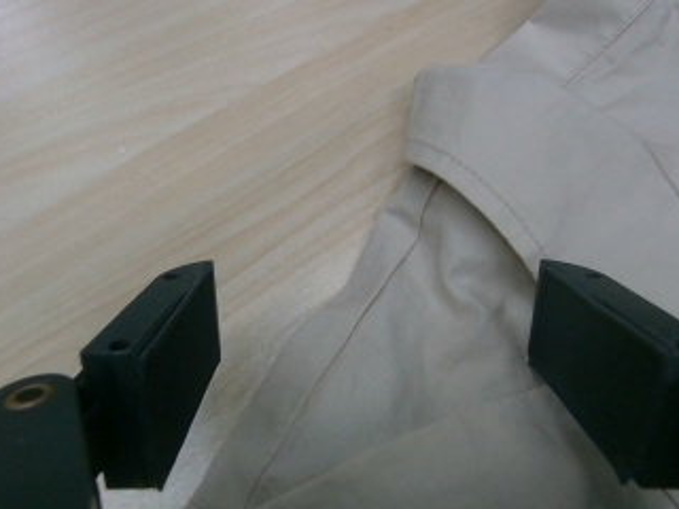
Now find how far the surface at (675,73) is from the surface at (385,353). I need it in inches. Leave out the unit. 5.0
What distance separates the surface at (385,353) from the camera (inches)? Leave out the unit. 4.5
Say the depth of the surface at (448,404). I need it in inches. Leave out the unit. 4.2
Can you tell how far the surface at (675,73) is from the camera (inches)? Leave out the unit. 5.6
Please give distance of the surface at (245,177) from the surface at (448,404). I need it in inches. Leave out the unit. 3.4
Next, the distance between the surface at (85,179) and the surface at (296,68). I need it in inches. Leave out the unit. 3.1
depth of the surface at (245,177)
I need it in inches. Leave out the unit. 5.6
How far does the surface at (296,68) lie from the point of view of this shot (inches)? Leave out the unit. 6.4
